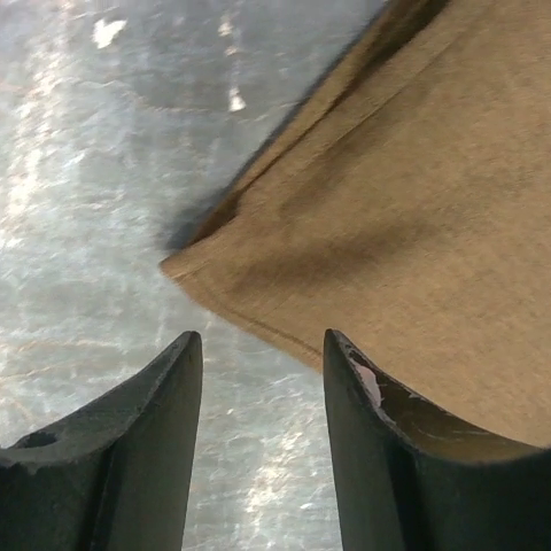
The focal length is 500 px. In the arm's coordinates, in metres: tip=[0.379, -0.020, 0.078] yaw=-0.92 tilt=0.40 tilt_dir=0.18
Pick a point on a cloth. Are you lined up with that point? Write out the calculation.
Cloth: at (480, 215)
Going straight down, the gripper lands at: (230, 242)
Gap right in the image ≈ 0.114 m
Gap up in the image ≈ 0.003 m
Image right, in the arm's axes = (cos(yaw), sin(yaw)) = (cos(-0.92), sin(-0.92)) = (0.606, -0.796)
Image up, in the arm's axes = (-sin(yaw), cos(yaw)) = (0.796, 0.606)
Move = gap right · image right + gap up · image up = 0.114 · (0.606, -0.796) + 0.003 · (0.796, 0.606) = (0.071, -0.089) m
Target = tip + move = (0.379, -0.020) + (0.071, -0.089) = (0.450, -0.109) m
Distance to move = √(0.071² + (-0.089)²) = 0.114 m
Lined up (within 0.02 m)? 0.114 ≥ 0.02, so no
